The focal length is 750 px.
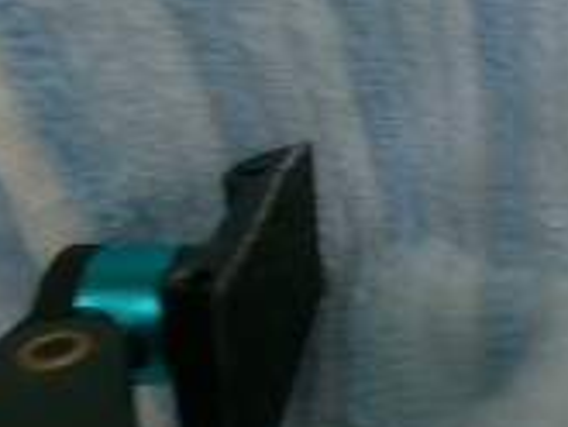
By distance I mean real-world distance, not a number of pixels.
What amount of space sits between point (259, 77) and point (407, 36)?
2.3 centimetres

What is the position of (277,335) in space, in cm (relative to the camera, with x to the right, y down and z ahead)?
(0.0, 1.4, 8.8)

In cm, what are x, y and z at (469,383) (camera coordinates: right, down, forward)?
(2.2, 2.1, 8.9)

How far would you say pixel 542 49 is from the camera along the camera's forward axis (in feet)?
0.333

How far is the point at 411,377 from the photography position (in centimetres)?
9.1

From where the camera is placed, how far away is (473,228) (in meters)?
0.101

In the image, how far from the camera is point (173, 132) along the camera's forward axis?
113 millimetres

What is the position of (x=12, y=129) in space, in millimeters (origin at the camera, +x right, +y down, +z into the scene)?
(-36, -12, 113)

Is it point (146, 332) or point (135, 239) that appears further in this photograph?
point (135, 239)

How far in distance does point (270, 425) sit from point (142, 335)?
17 millimetres

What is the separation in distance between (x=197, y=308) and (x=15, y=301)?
0.141 ft

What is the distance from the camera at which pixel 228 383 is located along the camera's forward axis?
7.7 centimetres

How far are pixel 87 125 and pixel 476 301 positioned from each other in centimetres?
6.0

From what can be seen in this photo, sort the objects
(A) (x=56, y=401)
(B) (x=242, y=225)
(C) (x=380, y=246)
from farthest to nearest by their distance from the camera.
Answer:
(C) (x=380, y=246), (B) (x=242, y=225), (A) (x=56, y=401)

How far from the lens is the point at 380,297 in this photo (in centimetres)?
9.9

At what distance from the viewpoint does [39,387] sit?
0.223 feet

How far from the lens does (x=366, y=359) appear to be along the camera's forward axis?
95 mm

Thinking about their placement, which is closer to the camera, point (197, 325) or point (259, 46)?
point (197, 325)

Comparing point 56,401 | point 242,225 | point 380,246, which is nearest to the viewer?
point 56,401

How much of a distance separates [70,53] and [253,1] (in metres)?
0.027

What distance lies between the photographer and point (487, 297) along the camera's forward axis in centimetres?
9.2

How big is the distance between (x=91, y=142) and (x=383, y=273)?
0.046m

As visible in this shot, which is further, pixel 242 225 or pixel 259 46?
pixel 259 46
